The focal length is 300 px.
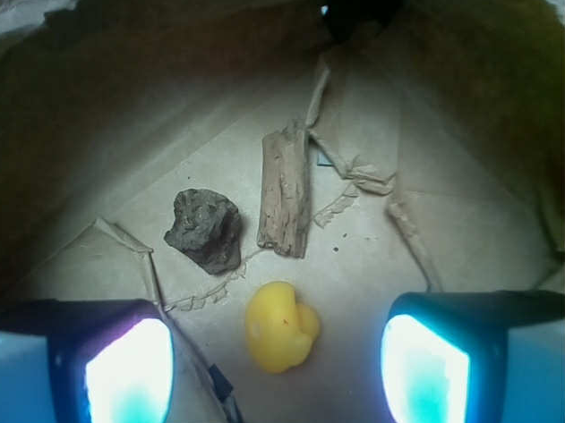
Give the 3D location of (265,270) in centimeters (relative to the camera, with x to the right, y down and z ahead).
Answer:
(-0.8, 2.8, 13.8)

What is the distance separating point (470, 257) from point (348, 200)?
0.060 metres

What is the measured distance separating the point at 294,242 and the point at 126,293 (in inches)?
3.38

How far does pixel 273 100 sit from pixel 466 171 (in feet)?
0.334

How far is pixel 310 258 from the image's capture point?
13.8cm

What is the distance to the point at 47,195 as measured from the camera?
5.36 inches

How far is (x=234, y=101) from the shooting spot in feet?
0.514

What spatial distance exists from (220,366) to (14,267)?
12.1 centimetres

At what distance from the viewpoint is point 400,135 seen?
0.485 feet

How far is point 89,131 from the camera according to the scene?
136 mm

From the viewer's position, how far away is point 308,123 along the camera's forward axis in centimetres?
15.1

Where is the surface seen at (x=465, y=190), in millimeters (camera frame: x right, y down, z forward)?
(86, -10, 139)

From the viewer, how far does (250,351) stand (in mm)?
126

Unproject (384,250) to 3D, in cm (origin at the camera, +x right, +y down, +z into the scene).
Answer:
(4.7, 1.8, 13.7)

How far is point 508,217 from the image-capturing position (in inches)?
5.27

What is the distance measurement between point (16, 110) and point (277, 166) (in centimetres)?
11.5

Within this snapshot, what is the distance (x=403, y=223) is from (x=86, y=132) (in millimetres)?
156

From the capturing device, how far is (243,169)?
150 mm
